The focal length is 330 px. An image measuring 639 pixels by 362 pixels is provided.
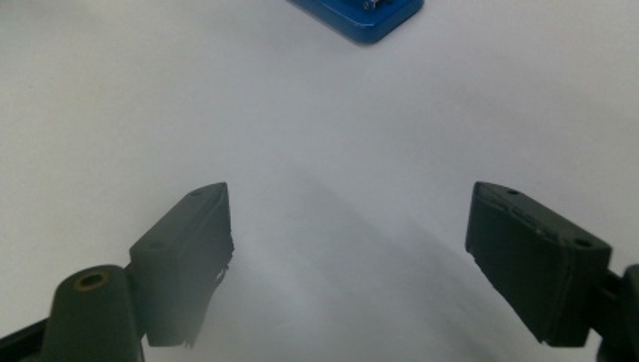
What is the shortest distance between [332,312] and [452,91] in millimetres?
113

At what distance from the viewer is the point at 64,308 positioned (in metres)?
0.054

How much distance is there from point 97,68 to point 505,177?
0.736ft

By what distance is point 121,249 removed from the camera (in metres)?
0.142

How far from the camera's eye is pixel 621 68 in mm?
147

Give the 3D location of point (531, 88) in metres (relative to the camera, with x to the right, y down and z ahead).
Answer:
(0.097, -0.042, 0.149)

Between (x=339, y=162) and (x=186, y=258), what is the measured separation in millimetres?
90

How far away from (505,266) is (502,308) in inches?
1.87

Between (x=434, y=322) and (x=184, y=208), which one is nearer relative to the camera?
(x=184, y=208)

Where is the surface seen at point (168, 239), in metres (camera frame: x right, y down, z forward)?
(-0.031, 0.012, 0.067)

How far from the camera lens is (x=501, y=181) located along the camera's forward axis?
133mm

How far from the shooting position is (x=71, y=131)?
17.4cm

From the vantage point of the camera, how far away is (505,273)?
0.079 m

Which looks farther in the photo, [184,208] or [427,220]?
[427,220]

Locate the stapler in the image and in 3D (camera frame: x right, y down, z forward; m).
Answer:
[362, 17], at (0.022, -0.083, 0.166)

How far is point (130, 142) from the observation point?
166mm

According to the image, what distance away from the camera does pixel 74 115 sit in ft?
0.585

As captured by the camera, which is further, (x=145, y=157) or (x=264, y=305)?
(x=145, y=157)
